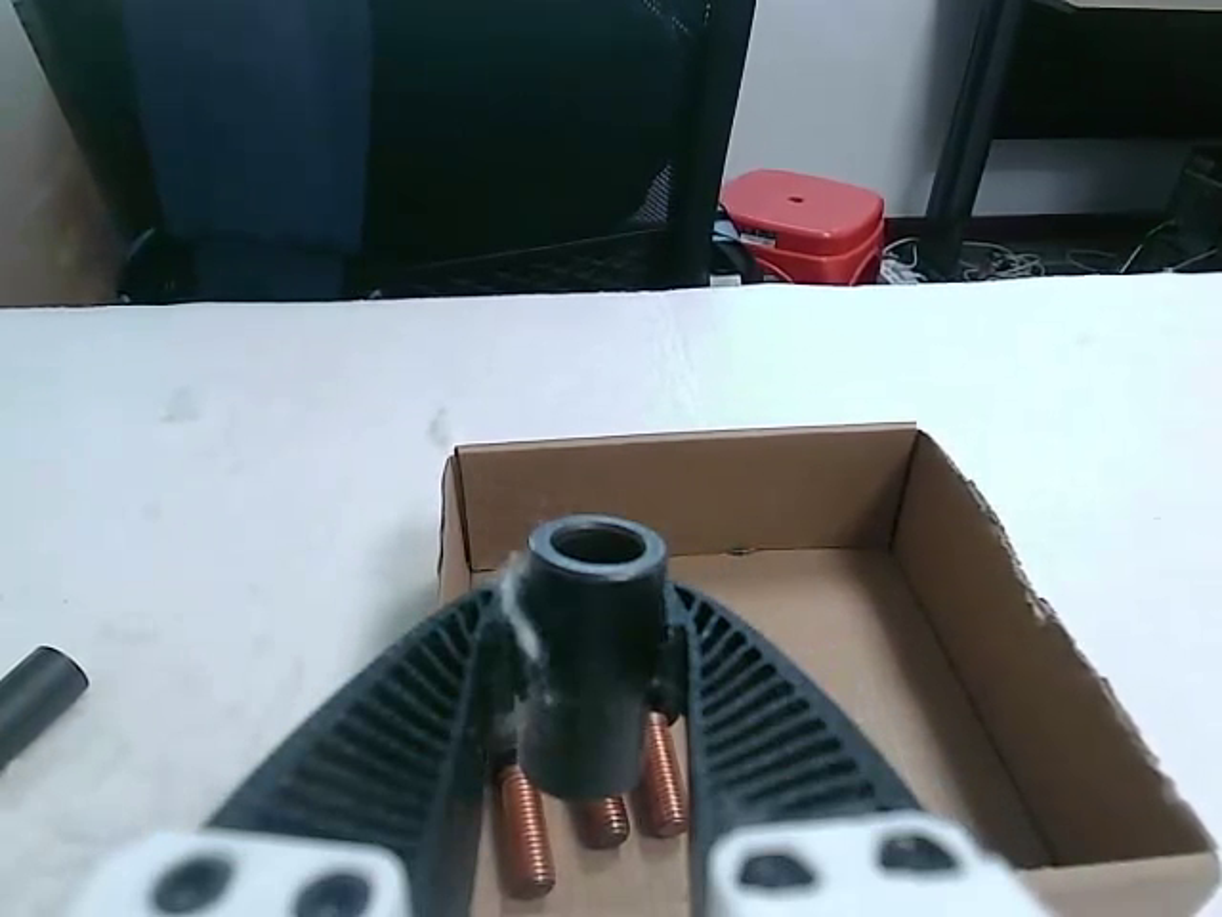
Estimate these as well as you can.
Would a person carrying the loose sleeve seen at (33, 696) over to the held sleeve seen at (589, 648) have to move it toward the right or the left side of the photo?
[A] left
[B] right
[B]
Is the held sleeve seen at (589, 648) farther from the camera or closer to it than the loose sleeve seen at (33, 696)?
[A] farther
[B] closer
[B]
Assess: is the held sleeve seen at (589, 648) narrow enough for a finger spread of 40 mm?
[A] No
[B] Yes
[B]
